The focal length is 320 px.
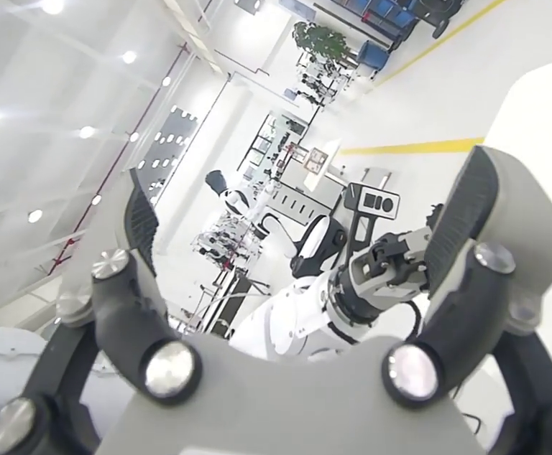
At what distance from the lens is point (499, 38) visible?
2.027 m

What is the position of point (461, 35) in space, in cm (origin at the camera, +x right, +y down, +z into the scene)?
(182.3, -185.8, 265.6)

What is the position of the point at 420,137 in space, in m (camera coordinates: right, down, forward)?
(1.281, -0.796, 2.654)

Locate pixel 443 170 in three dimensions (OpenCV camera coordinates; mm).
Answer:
(1150, -393, 2097)

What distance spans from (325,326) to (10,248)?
7.442m

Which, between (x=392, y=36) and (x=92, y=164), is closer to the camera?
(x=392, y=36)

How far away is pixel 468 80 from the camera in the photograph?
2.241 m

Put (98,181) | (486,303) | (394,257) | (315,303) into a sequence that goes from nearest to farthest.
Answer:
(486,303) → (394,257) → (315,303) → (98,181)

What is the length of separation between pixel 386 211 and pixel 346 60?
5709 millimetres

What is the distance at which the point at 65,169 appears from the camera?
20.620 ft

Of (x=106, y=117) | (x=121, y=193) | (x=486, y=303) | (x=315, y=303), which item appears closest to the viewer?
(x=486, y=303)

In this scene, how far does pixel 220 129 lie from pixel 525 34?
6.155 meters

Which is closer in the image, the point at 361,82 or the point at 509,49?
the point at 509,49

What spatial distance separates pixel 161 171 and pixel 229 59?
10.180 ft

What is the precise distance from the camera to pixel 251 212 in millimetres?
2974

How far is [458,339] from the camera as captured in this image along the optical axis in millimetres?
66

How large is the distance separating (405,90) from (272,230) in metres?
2.308

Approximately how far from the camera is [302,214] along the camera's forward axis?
3.832 meters

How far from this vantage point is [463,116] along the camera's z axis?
6.981 feet

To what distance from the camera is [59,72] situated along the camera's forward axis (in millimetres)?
4959

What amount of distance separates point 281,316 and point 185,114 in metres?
7.603

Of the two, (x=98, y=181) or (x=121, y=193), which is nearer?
(x=121, y=193)

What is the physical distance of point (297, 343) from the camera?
413 mm
